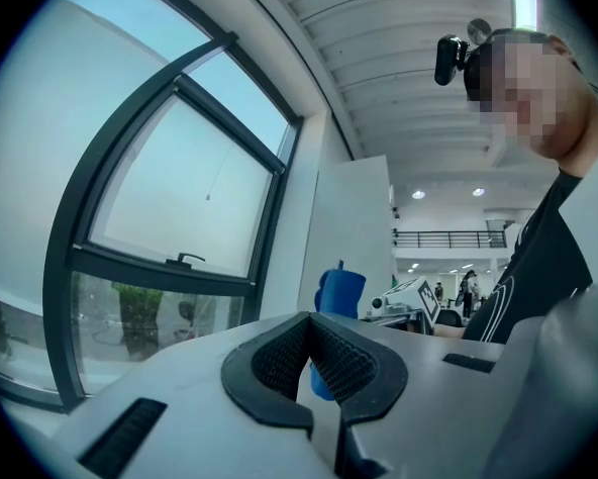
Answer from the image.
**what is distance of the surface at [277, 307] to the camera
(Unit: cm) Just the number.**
81.2

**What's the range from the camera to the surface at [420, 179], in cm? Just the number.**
171.8

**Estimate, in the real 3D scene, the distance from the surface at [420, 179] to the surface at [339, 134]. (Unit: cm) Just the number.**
134.0

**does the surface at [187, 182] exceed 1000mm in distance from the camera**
no

